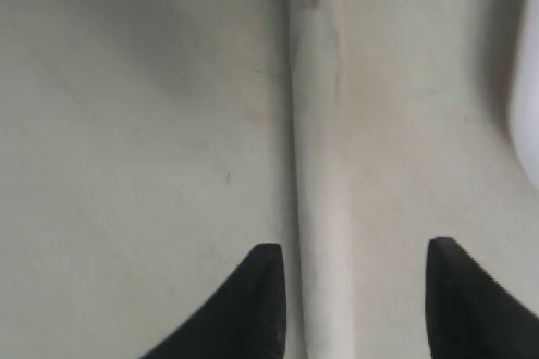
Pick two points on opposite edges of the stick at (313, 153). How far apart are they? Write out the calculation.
Real span ≈ 1.3 cm
Opposite edges: (296, 154), (343, 152)
Apparent span = √((343 - 296)² + (154 - 152)²) = 47 px
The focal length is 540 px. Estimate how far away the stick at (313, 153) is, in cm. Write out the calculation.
Distance from the camera = focal length × real span / apparent span = 540 × 1.3 / 47 = 14.9 cm
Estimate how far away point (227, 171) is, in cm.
15.5
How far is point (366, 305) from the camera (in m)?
0.161
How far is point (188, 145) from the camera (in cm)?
15.4
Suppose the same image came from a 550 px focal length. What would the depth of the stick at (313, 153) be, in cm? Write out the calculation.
Distance from the camera = focal length × real span / apparent span = 550 × 1.3 / 47 = 15.2 cm
